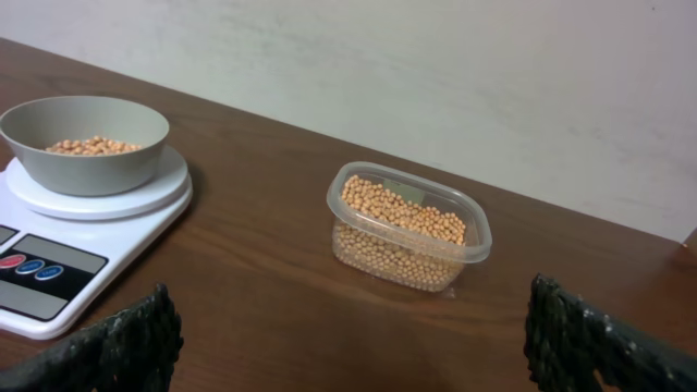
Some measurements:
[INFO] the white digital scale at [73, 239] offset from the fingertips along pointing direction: 6 in
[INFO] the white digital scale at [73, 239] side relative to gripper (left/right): left
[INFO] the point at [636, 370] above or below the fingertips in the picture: below
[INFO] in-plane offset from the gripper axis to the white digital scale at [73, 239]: left by 8 in, then down by 3 in
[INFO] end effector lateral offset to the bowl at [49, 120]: left by 11 in
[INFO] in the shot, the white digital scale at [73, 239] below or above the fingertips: above
